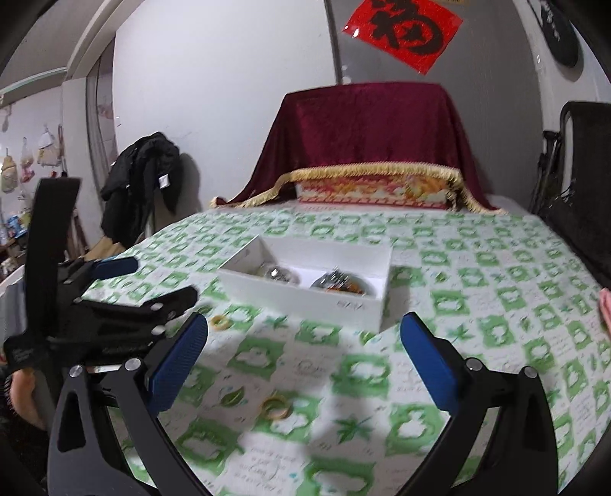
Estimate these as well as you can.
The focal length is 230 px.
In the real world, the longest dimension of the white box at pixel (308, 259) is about 20 cm.
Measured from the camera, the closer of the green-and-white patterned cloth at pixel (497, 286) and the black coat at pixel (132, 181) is the green-and-white patterned cloth.
